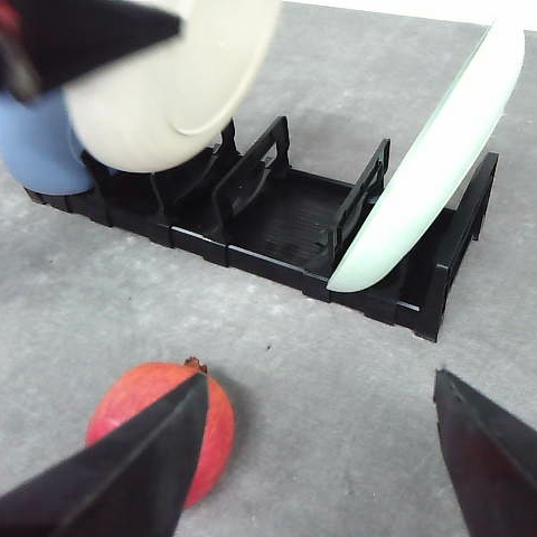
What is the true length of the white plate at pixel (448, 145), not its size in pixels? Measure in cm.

16.3

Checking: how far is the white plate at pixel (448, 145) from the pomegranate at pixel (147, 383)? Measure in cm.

19.5

